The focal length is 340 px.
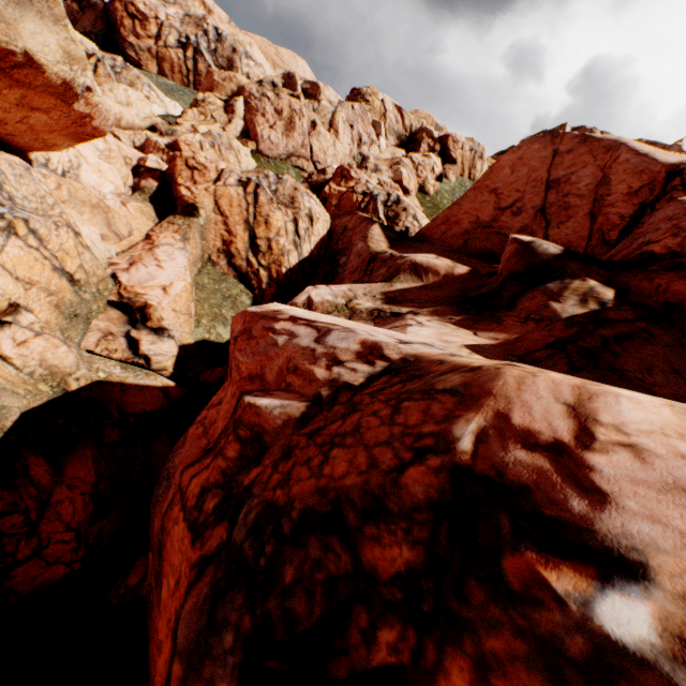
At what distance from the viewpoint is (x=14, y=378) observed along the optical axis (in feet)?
37.1

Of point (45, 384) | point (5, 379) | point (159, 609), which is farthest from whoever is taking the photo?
point (45, 384)

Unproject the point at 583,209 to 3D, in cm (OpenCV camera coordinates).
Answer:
(1467, -813, 2091)

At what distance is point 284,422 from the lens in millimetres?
6605

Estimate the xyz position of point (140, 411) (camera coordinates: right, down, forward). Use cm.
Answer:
(-798, 269, 1354)

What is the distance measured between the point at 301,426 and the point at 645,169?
2326 centimetres

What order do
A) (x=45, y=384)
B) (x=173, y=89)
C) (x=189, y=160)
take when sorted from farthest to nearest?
1. (x=173, y=89)
2. (x=189, y=160)
3. (x=45, y=384)

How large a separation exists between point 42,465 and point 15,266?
6.86 meters

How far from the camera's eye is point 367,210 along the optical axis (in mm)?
31109

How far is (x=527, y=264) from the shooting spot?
555 inches

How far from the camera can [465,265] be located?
18672mm

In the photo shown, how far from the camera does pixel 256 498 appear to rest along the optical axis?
5234 mm

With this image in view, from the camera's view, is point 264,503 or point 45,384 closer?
point 264,503

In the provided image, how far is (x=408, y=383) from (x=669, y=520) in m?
3.41

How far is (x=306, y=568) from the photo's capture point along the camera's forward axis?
13.8 ft

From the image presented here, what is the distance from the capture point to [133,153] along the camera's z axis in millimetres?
25656

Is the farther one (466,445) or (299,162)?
(299,162)

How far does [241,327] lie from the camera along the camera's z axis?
9945 millimetres

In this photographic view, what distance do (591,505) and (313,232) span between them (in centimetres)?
2622

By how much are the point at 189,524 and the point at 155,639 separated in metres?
4.49

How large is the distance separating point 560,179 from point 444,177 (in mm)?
34462

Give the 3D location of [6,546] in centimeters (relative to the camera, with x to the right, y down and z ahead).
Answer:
(-925, 559, 945)

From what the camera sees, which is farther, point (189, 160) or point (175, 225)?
point (189, 160)
